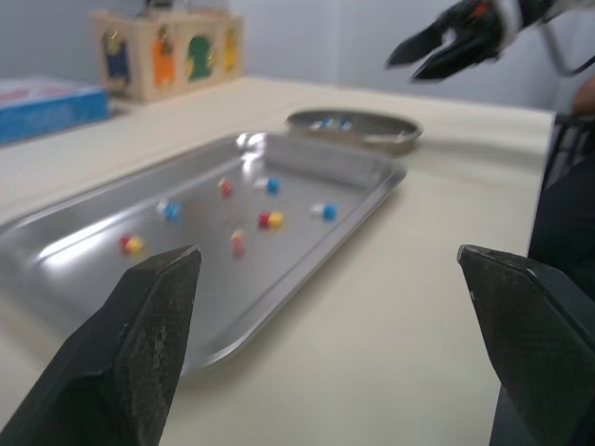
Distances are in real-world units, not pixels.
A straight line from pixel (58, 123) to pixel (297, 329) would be 47.5 centimetres long.
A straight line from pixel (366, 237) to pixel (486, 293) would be 20.0 centimetres long.
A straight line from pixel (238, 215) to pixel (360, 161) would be 13.8 centimetres long.
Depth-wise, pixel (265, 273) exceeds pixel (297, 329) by 4.1 centimetres.
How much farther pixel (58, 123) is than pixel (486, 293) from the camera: 41.0 centimetres.
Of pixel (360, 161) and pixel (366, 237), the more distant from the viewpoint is pixel (360, 161).
